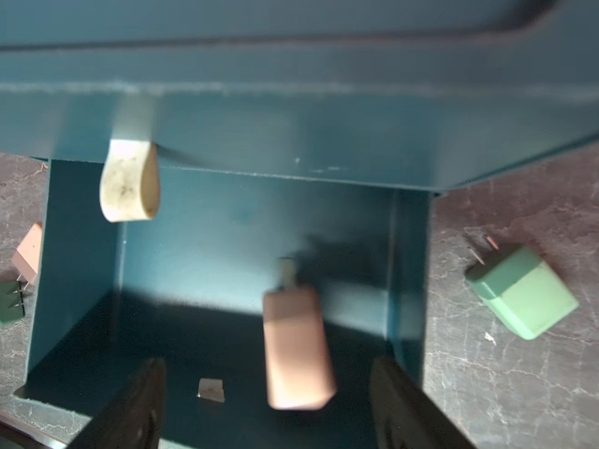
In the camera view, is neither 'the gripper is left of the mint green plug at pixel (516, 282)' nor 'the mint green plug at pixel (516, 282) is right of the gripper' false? yes
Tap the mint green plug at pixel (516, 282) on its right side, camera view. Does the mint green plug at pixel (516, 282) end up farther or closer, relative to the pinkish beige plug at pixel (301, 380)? closer
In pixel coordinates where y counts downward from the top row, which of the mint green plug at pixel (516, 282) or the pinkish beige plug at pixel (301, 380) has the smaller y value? the mint green plug
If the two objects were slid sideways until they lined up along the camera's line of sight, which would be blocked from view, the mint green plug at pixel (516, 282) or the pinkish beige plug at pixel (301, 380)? the mint green plug
